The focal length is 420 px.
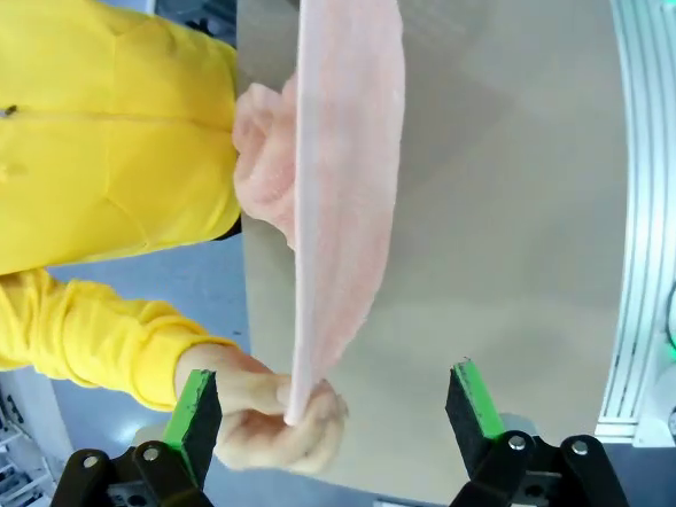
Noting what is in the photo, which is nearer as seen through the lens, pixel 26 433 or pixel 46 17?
pixel 46 17

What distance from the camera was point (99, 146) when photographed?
0.43 m

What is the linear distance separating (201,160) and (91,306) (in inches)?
11.76

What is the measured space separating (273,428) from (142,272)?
2.05m

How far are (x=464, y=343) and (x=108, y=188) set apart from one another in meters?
0.53

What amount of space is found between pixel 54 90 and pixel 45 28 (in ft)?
0.26

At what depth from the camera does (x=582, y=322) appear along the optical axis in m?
0.51

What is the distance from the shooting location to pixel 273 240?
0.67 metres

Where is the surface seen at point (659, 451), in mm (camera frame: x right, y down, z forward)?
(1421, 864, 1291)

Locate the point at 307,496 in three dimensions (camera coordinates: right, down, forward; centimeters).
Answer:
(-15.8, 123.4, 187.2)

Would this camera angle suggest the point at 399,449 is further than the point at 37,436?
No

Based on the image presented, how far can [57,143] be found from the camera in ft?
1.26

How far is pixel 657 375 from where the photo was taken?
0.58 m

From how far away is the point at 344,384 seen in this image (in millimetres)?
668

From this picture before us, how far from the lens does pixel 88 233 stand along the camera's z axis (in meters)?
0.46

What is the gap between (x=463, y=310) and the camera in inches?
22.67

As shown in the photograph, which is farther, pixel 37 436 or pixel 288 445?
pixel 37 436

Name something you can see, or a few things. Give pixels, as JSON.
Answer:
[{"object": "towel", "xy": [343, 174]}]
